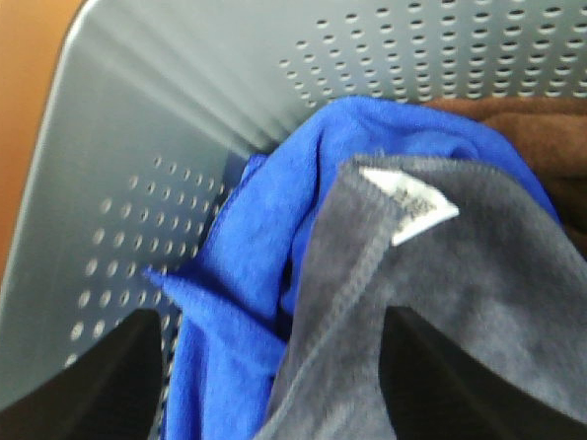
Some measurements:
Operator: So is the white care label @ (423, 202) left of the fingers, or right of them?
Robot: right
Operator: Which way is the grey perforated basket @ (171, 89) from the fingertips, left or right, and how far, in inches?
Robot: left: 1.4 in
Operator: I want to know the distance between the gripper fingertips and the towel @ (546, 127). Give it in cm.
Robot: 16.0 cm
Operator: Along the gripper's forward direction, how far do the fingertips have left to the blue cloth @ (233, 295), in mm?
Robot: 73 mm
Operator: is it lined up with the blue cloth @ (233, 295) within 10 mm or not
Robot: no
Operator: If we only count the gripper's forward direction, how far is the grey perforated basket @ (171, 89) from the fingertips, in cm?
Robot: 8.8 cm
